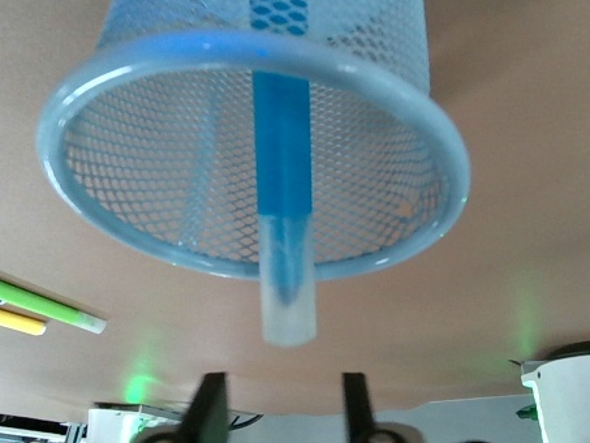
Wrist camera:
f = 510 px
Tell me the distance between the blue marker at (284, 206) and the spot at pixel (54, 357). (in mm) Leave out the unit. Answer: 761
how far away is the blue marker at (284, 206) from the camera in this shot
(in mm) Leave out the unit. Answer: 129
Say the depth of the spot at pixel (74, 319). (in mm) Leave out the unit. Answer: 527
